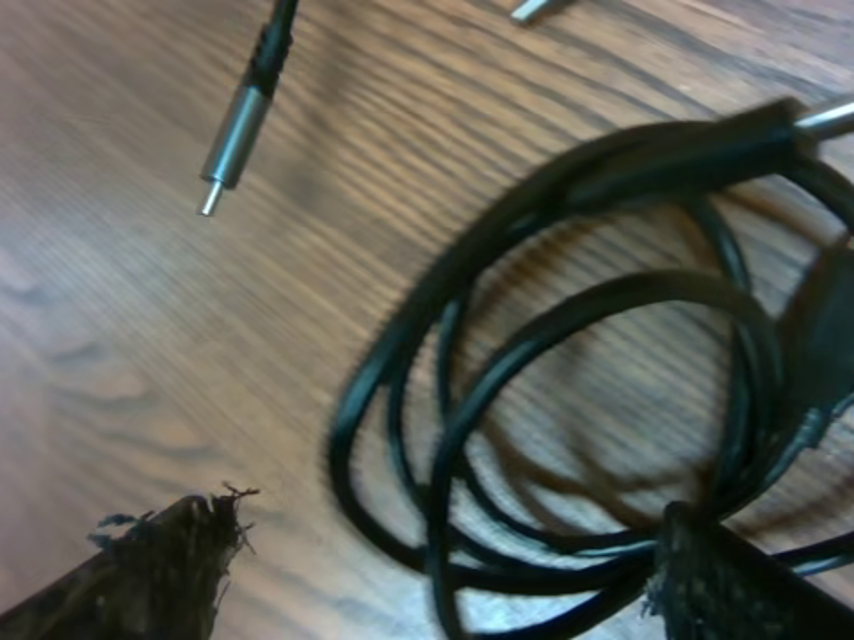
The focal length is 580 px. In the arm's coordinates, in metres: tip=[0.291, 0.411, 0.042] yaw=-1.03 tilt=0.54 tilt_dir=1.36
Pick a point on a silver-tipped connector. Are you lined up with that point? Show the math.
Silver-tipped connector: pixel (853, 112)
Where the gripper would land: (524, 452)
Error right in the picture ≈ 0.062 m
Error up in the picture ≈ 0.071 m
Picture right, in the arm's axes = (cos(yaw), sin(yaw)) = (cos(-1.03), sin(-1.03)) = (0.515, -0.857)
Picture up, in the arm's axes = (-sin(yaw), cos(yaw)) = (0.857, 0.515)
Move = error right * picture right + error up * picture up = 0.062 * (0.515, -0.857) + 0.071 * (0.857, 0.515) = (0.093, -0.017) m
Goal = tip + move = (0.291, 0.411) + (0.093, -0.017) = (0.384, 0.394) m
Length of the move = sqrt(0.093^2 + (-0.017)^2) = 0.095 m
Lined up (within 0.02 m)? 0.095 >= 0.02, so no
